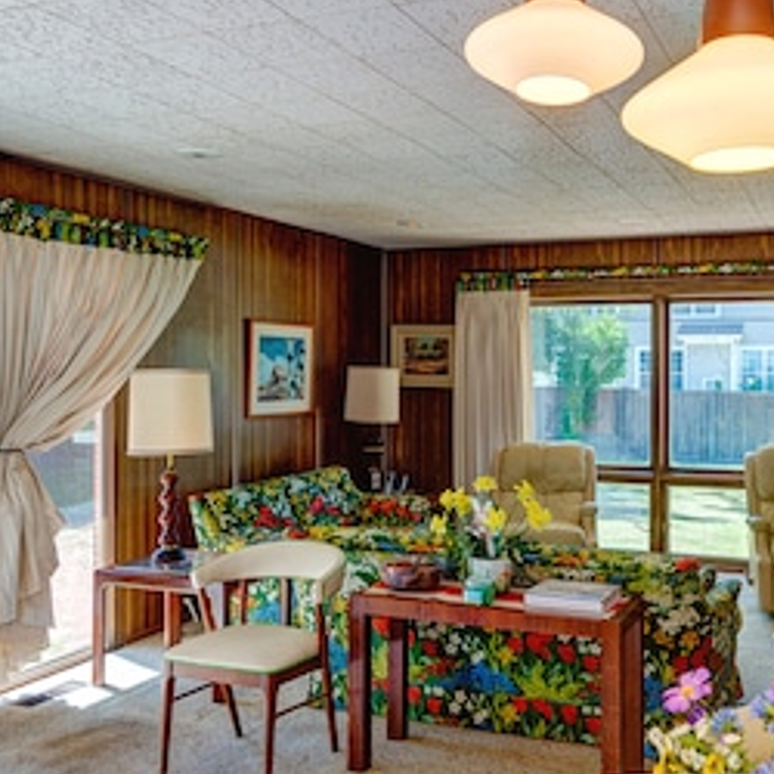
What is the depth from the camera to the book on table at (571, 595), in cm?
338.1
